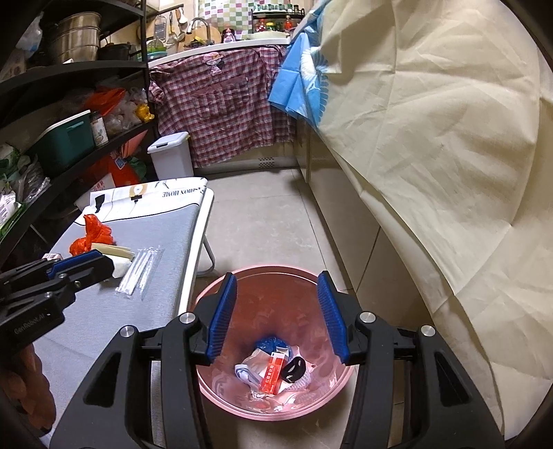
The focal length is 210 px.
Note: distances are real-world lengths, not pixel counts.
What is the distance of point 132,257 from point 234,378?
0.327m

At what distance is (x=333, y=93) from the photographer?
33.8cm

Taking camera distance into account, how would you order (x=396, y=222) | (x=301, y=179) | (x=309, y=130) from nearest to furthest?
(x=396, y=222) < (x=309, y=130) < (x=301, y=179)

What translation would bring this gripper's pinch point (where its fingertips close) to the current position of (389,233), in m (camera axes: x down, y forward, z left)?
(-0.028, 0.089, -0.127)

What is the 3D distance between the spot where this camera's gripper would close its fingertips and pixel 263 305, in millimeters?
296

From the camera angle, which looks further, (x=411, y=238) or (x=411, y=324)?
(x=411, y=324)

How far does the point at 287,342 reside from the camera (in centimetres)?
46.8

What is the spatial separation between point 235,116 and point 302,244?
2.612 ft

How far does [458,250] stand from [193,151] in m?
1.275

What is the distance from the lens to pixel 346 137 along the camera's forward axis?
31.5cm

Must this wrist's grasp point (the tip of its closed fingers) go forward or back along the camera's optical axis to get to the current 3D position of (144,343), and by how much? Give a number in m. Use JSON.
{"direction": "back", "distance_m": 0.066}

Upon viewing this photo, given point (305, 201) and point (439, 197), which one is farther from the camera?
point (305, 201)

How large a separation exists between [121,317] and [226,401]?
7.45 inches

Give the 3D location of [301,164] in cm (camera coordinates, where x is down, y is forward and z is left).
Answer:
(-31.9, 105.2, -12.8)

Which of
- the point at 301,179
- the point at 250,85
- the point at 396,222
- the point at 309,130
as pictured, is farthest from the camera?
the point at 301,179

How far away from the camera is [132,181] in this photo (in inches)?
34.60

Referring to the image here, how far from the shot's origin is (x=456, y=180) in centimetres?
11.8

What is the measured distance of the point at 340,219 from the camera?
0.575 m

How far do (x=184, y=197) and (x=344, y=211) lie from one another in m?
0.407

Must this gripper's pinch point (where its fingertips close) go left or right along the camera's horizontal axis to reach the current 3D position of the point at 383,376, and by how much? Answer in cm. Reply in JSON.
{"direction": "right", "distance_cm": 3.1}

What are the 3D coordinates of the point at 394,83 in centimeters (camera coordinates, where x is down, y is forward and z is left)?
(-17.2, 18.1, -14.1)

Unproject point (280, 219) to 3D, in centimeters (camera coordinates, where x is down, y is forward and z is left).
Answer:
(-3.1, 92.9, -1.9)

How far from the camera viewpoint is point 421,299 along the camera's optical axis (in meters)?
0.226

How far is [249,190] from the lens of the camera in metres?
1.144

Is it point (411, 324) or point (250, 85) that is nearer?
point (411, 324)

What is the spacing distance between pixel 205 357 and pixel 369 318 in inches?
2.57

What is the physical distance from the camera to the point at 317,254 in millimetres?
756
